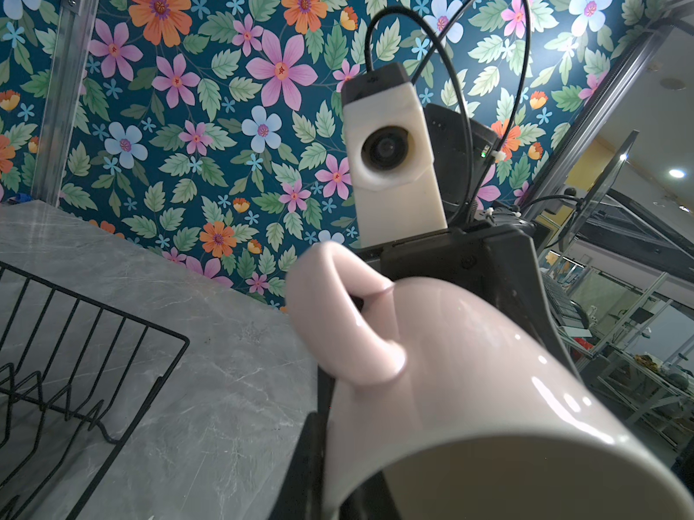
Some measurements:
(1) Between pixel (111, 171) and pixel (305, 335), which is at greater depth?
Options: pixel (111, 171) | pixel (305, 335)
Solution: pixel (111, 171)
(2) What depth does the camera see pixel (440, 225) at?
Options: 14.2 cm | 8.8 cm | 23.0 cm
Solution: 14.2 cm
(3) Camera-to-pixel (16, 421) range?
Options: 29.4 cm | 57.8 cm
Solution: 29.4 cm
